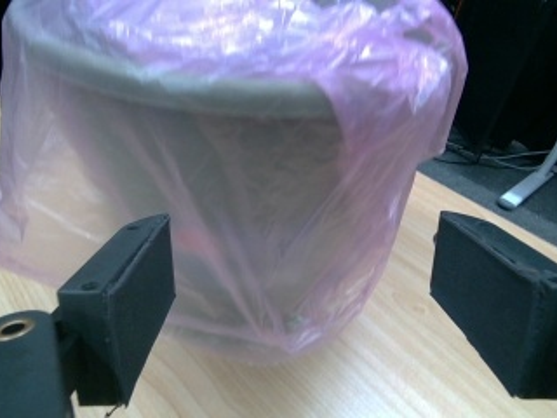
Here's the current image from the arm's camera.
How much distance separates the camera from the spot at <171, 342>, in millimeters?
261
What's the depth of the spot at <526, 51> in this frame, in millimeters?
1356
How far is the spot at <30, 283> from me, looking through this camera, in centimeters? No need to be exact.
28
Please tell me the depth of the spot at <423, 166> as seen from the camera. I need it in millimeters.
1719
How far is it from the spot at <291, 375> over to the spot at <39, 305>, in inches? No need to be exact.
7
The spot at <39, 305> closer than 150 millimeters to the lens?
no
